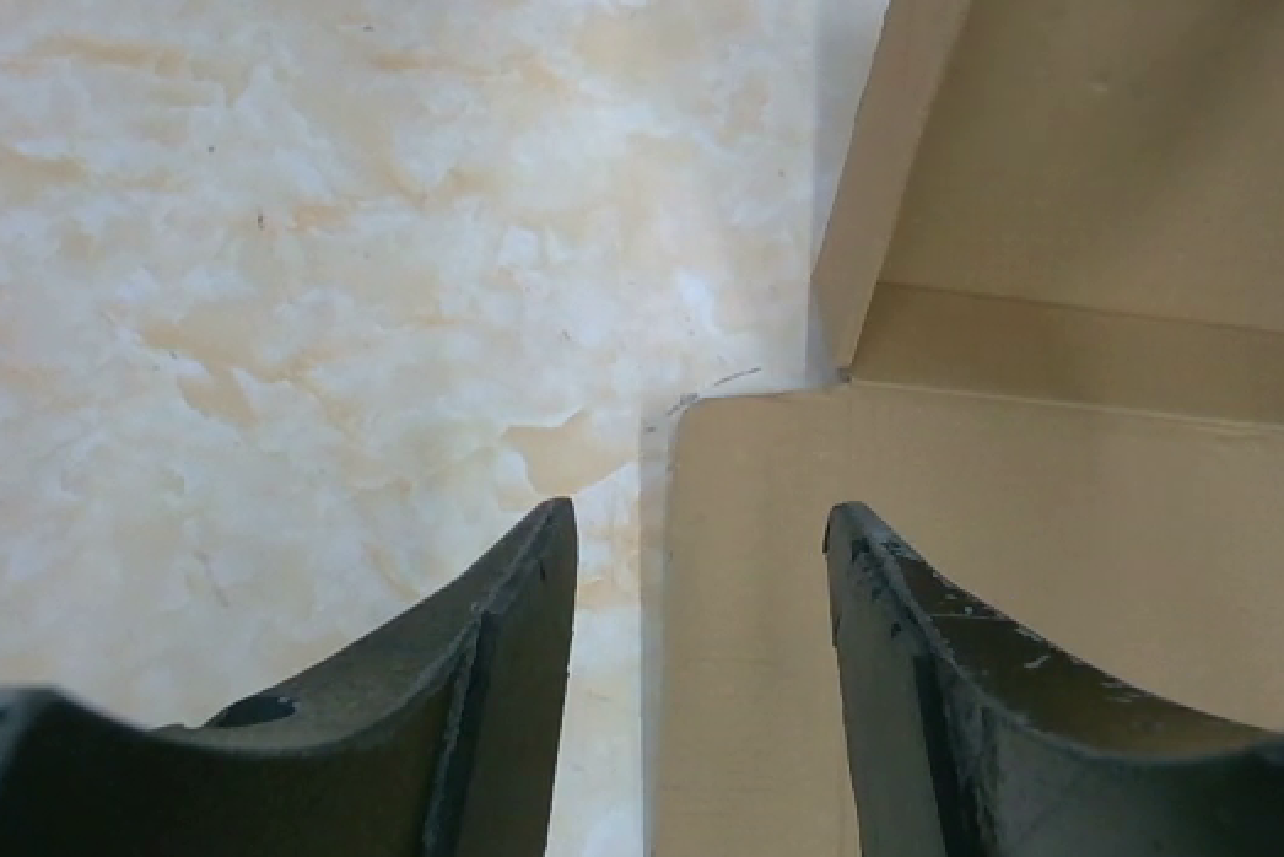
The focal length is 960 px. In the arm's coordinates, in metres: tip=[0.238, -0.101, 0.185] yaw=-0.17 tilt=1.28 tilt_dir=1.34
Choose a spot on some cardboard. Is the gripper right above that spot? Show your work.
Cardboard: pixel (1155, 212)
Going straight down, the gripper lands at: (615, 671)
Error right in the picture ≈ 0.189 m
Error up in the picture ≈ 0.163 m
Picture right, in the arm's axes = (cos(yaw), sin(yaw)) = (cos(-0.17), sin(-0.17)) = (0.986, -0.169)
Picture up, in the arm's axes = (-sin(yaw), cos(yaw)) = (0.169, 0.986)
Move = error right × picture right + error up × picture up = 0.189 × (0.986, -0.169) + 0.163 × (0.169, 0.986) = (0.214, 0.129) m
Target = tip + move = (0.238, -0.101) + (0.214, 0.129) = (0.452, 0.028) m
Length of the move = √(0.214² + 0.129²) = 0.250 m
Lined up (within 0.02 m)? 0.250 ≥ 0.02, so no
